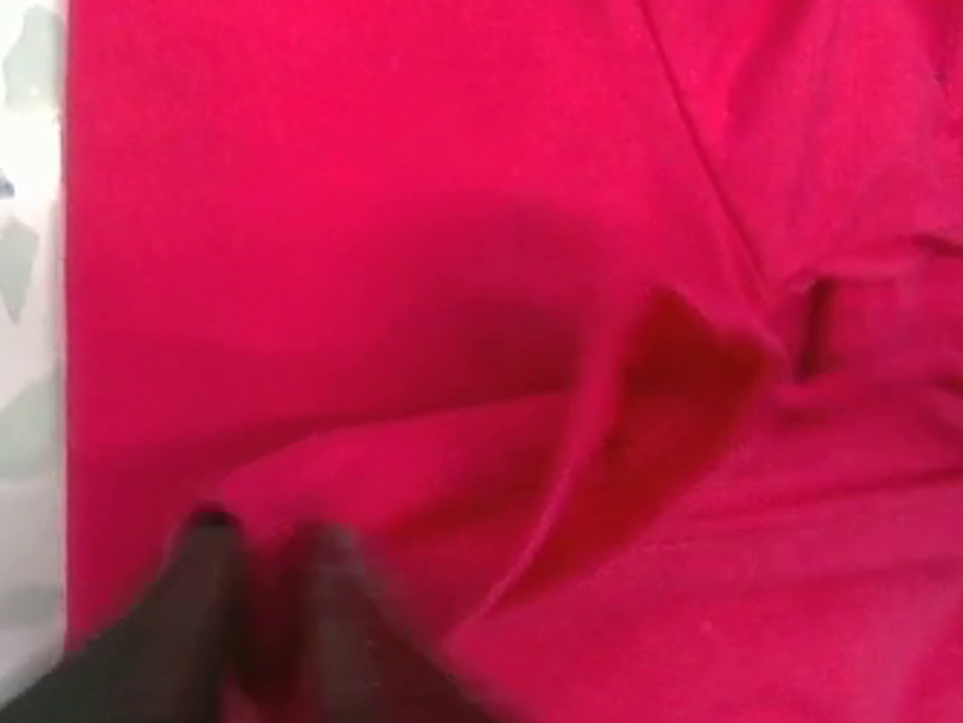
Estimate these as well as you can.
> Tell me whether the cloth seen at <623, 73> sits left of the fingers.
No.
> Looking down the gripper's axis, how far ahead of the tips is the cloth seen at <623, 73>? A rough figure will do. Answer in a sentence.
In the pointing direction, the distance still to close between the jaws and the cloth seen at <623, 73> is 8 cm.
